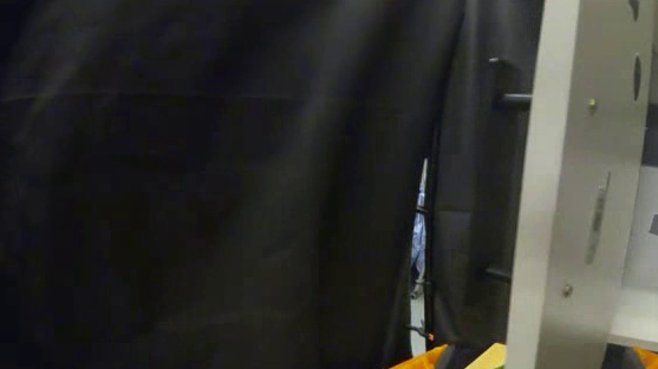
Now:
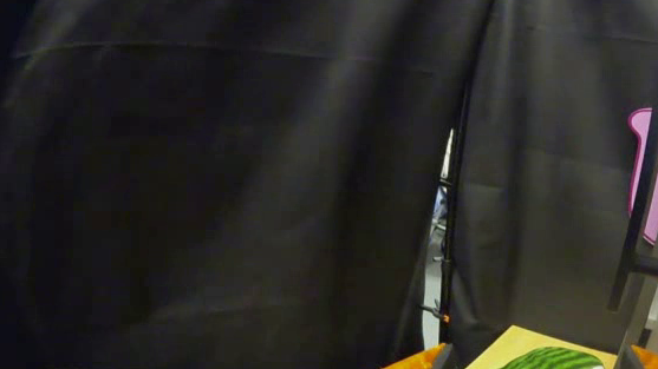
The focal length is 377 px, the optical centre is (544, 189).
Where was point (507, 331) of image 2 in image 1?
[491, 346]
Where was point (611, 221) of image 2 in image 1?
hidden
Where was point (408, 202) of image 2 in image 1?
[386, 228]
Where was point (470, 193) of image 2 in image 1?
[444, 220]
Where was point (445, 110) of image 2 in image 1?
[417, 143]
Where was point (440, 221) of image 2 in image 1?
[418, 245]
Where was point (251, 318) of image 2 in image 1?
[244, 333]
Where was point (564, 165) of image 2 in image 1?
hidden
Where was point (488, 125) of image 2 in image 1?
[458, 156]
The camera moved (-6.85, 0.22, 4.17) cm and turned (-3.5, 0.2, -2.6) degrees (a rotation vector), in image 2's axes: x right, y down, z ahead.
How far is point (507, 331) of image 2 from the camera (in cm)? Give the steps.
Match in image 1: (491, 346)
Lens distortion: too large to triangulate
Estimated depth ≈ 82.8 cm
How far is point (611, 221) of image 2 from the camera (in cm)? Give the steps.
Match in image 1: hidden, so can't triangulate
Estimated depth ≈ 72.9 cm
